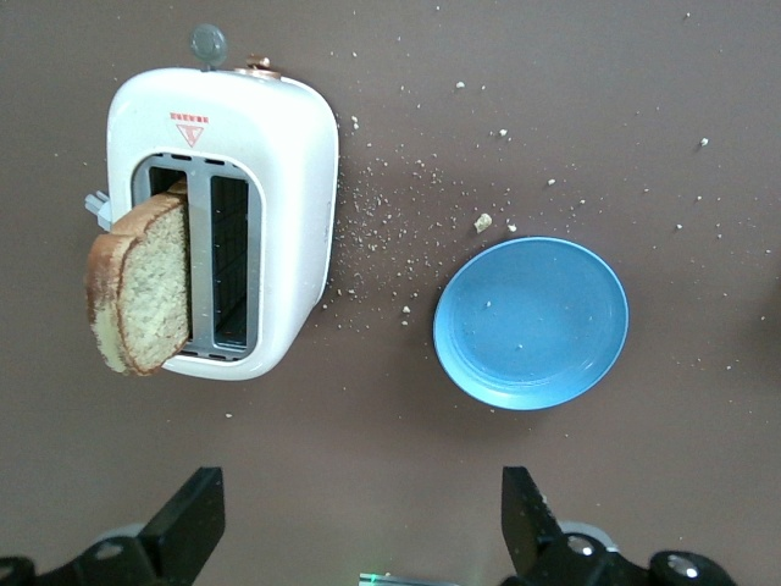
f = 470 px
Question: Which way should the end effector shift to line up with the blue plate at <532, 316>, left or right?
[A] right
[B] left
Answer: A

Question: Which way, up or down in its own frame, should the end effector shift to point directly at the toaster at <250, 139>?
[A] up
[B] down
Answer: A

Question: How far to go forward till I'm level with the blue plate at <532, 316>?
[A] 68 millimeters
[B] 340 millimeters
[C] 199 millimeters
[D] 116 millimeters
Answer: B

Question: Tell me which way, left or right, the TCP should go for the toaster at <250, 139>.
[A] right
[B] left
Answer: B

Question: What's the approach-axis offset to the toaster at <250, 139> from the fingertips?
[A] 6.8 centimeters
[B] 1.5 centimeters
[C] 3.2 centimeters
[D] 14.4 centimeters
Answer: D

